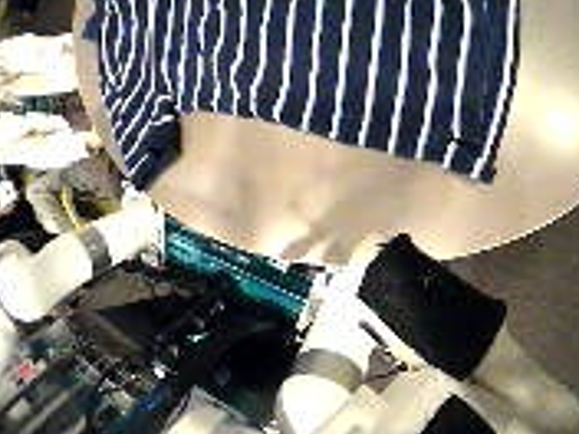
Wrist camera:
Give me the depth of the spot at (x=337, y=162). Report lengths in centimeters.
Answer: 26.7 cm
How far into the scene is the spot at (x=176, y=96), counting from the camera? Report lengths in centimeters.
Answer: 30.8 cm
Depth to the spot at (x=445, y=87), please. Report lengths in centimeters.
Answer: 19.9 cm
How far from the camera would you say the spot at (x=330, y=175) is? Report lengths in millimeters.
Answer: 274 mm
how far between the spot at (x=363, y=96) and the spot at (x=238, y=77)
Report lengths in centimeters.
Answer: 13.6 cm
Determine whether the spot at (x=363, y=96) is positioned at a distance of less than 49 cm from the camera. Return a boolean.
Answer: True
